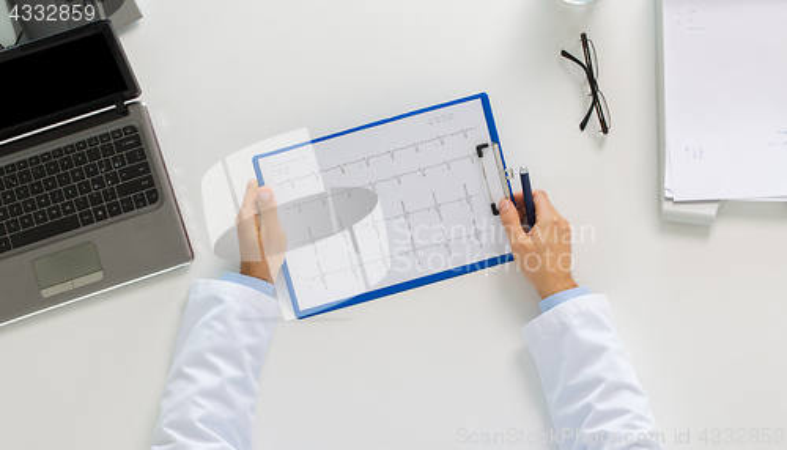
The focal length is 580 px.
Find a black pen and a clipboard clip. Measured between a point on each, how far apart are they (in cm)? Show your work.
Black pen: at (528, 197), depth ~ 72.6 cm
Clipboard clip: at (501, 173), depth ~ 74.5 cm
Offset in the image plane ~ 4.3 cm
Depth offset = 74.5 - 72.6 = 1.9 cm
Straight-line distance = sqrt(offset in the image plane**2 + depth offset**2) = sqrt(4.3**2 + 1.9**2) = 4.7 cm
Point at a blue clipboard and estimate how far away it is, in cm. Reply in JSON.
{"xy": [422, 279], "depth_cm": 74.8}
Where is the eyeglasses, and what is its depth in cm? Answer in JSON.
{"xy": [594, 85], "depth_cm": 74.8}
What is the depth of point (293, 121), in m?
0.76
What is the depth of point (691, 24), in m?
0.74
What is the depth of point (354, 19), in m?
0.77
